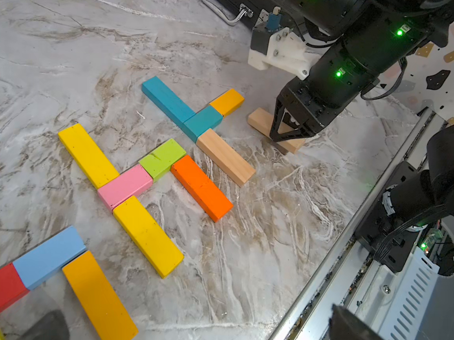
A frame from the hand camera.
the yellow stub at column 93, row 161 forward separation from the fingertips along the approach axis (m):
0.227
remaining TCP advance to the yellow block at column 114, row 325 (m):
0.096
alignment offset from the gripper's centerline to the yellow block at column 114, row 325 (m):
0.077 left, 0.140 down
sideways move to the yellow stub at column 93, row 161 (m):
0.125 left
